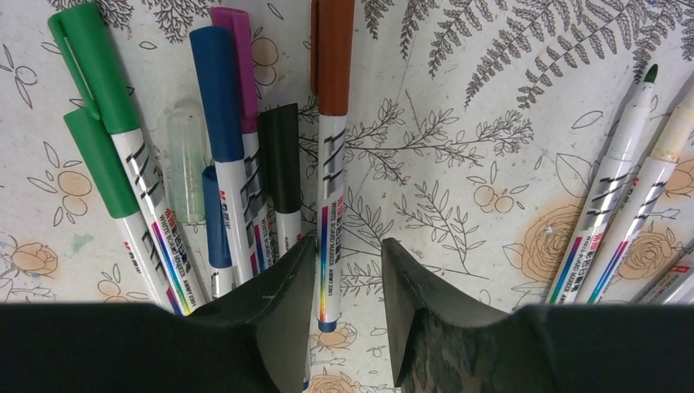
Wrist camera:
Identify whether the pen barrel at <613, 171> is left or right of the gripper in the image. right
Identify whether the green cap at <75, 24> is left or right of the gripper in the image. left
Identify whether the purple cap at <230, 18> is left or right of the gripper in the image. left
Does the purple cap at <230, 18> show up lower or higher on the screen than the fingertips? higher
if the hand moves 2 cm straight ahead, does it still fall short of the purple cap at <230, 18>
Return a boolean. true
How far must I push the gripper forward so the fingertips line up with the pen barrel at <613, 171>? 1.9 cm
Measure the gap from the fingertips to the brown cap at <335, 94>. 6.1 cm
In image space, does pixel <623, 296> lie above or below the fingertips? below
